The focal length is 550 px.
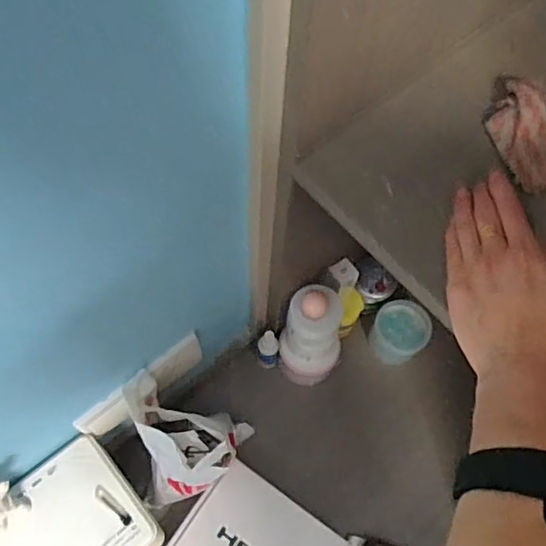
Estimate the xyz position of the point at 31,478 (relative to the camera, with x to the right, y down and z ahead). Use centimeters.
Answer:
(-27.2, 23.2, 61.7)

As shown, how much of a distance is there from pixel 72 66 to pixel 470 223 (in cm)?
46.4

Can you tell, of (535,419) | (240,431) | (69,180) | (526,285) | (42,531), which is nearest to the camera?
(535,419)

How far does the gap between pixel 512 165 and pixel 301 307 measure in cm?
32.2

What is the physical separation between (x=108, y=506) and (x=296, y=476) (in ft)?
0.982

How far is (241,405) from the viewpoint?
824mm

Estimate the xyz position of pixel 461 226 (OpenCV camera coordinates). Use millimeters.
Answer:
(138, -34, 401)

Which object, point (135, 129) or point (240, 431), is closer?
point (135, 129)

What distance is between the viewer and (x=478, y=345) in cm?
36.2

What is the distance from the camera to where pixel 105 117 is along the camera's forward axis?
0.656 metres

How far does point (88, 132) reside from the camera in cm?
65.0

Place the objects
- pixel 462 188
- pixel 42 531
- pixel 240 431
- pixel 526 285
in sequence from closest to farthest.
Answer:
pixel 526 285 → pixel 462 188 → pixel 42 531 → pixel 240 431

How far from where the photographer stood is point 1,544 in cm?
58.7

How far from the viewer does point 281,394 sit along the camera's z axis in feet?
2.756

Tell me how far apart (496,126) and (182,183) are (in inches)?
16.36

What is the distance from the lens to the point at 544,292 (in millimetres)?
346

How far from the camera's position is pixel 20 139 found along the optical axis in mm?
598

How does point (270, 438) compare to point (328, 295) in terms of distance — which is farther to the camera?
point (270, 438)

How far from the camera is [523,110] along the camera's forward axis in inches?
17.20

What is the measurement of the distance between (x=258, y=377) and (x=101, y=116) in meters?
0.433

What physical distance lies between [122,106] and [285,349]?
0.387 meters

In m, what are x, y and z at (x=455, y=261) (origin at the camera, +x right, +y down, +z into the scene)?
(0.130, -0.008, 0.392)

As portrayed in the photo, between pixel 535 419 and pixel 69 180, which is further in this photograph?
pixel 69 180
